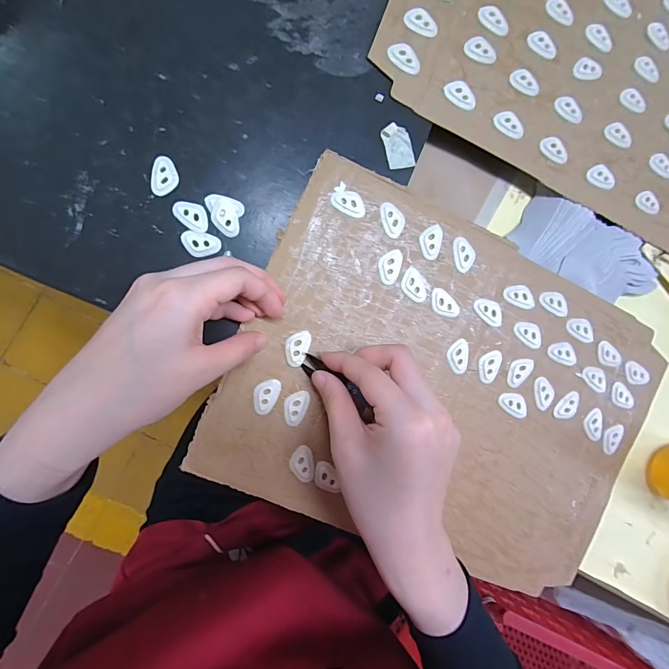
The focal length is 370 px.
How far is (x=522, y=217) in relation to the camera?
316 millimetres

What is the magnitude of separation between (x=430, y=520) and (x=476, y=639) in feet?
0.394

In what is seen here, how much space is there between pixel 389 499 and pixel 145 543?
1.056 feet

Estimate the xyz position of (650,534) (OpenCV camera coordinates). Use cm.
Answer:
(28.9, 18.3, 34.0)

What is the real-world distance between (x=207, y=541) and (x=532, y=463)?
1.000 feet

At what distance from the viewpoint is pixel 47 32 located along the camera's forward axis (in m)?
0.239

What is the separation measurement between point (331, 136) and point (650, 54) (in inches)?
11.33

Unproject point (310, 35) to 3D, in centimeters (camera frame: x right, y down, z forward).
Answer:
(-1.7, -21.4, 26.5)

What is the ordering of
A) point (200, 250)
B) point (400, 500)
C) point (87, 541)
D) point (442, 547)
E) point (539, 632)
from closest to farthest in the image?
point (400, 500)
point (442, 547)
point (200, 250)
point (539, 632)
point (87, 541)

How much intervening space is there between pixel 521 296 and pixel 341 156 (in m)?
0.170

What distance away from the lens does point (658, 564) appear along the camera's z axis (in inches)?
13.44

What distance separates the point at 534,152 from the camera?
0.295m

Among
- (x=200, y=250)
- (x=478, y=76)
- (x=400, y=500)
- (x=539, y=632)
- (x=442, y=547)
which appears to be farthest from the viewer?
(x=539, y=632)

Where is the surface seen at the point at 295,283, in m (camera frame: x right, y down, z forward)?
(-0.028, -0.037, 0.265)

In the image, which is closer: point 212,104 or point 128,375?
point 128,375

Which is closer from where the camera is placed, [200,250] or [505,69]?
[200,250]

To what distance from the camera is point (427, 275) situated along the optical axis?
27.5 centimetres

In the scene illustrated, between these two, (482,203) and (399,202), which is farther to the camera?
(482,203)

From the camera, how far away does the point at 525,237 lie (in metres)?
0.300

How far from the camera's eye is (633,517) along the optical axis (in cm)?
33.4

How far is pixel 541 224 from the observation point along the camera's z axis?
0.998 feet

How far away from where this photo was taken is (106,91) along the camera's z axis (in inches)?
9.65

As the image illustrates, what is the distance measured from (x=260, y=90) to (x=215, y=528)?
15.31 inches
